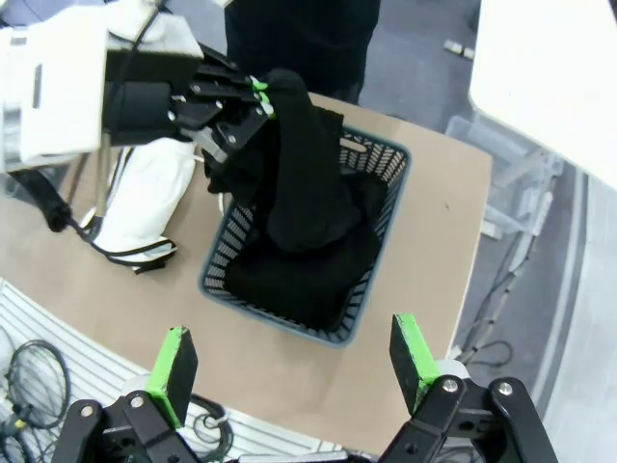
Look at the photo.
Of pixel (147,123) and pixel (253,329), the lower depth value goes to pixel (147,123).
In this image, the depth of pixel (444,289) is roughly 57.0 centimeters.
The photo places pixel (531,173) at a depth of 149.1 centimeters.
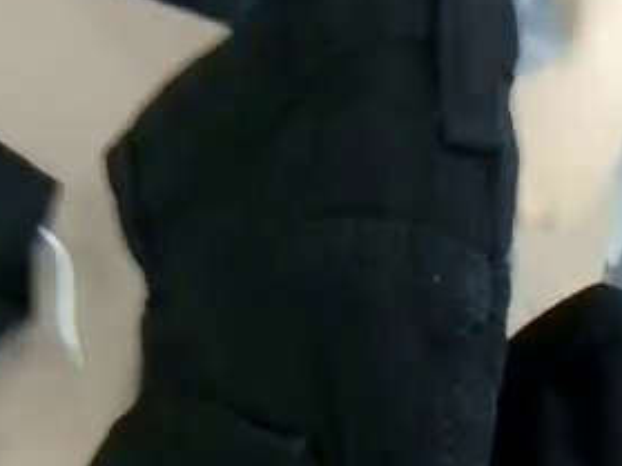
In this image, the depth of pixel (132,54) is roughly 63.7 centimeters.
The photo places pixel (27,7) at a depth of 61.5 centimeters.
